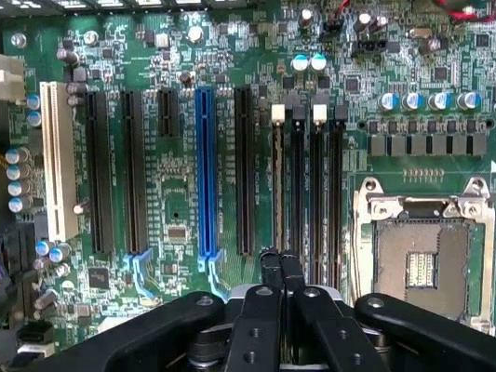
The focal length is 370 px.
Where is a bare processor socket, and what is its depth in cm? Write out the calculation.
Location: (424, 252)
Endpoints: (350, 251), (492, 254)
Apparent size = √((492 − 350)² + (254 − 251)²) = 142 px
True size ≈ 7.7 cm
Depth = focal length × true size ÷ apparent size = 370 × 7.7 ÷ 142 = 20.1 cm
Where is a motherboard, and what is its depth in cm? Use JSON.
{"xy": [180, 46], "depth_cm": 19.8}
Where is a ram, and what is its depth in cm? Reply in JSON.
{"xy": [275, 187], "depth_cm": 19.9}
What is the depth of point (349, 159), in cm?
19.7
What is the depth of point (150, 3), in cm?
18.9
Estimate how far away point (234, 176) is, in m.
0.202
